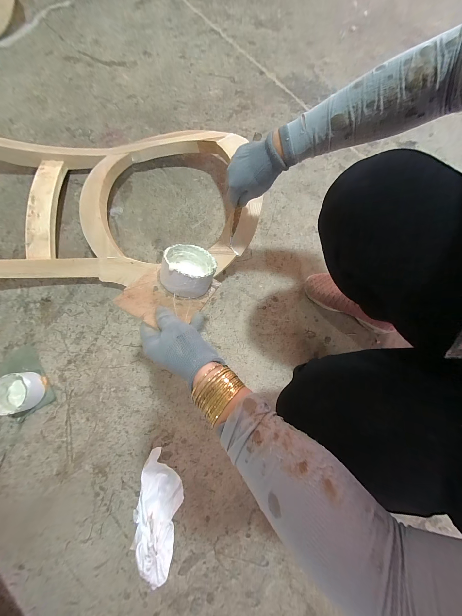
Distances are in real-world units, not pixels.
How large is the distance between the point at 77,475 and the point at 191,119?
102.0cm

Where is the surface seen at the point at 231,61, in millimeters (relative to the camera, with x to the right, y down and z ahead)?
(3, -847, 733)

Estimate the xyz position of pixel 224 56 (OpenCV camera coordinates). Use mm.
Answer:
(-23, -877, 741)

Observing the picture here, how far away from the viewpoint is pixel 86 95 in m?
0.706

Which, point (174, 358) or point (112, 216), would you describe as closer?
point (174, 358)

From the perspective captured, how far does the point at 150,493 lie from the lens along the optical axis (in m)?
0.445

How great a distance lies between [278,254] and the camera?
58.5cm

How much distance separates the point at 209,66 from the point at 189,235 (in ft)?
2.136

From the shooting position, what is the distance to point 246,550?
44.7 centimetres

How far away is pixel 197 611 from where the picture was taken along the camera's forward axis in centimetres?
43.0

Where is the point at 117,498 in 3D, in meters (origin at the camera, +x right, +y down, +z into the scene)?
(-0.248, 0.415, 0.465)

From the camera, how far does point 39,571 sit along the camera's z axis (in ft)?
1.442

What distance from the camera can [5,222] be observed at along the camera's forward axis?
23.64 inches

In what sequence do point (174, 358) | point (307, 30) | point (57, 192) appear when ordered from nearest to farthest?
point (174, 358) → point (57, 192) → point (307, 30)

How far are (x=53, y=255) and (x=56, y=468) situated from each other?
0.498 metres

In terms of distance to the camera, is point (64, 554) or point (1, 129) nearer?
point (64, 554)

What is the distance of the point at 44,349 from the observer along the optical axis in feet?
1.735

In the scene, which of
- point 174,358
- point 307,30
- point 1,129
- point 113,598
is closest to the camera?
point 174,358

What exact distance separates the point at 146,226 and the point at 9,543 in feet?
2.572

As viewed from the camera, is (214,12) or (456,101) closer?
(456,101)

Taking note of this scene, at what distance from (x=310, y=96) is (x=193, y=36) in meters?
0.480

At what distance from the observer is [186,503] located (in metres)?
0.460

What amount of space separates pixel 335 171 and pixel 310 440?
0.730 metres
